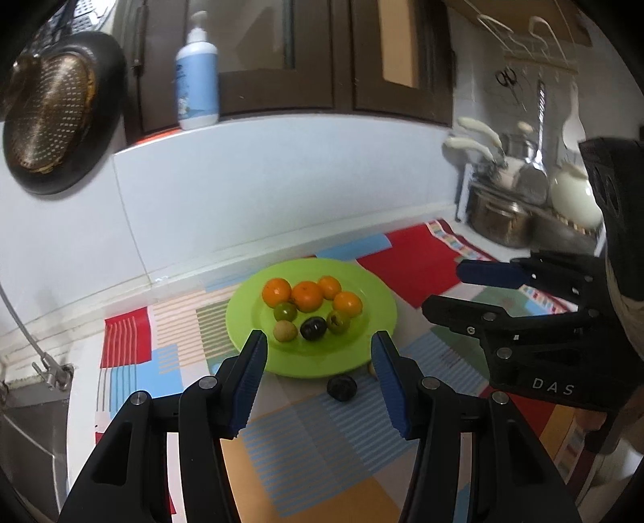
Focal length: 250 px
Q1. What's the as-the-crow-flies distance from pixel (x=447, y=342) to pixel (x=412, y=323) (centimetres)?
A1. About 5.5cm, straight-line.

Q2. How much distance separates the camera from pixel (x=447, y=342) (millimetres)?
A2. I'd estimate 272mm.

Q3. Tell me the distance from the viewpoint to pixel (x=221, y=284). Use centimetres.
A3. It's roughly 35.7cm from the lens.

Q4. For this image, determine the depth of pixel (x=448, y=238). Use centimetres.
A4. Around 49.9cm.

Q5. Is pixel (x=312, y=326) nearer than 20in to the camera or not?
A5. Yes

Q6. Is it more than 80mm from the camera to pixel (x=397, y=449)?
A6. Yes

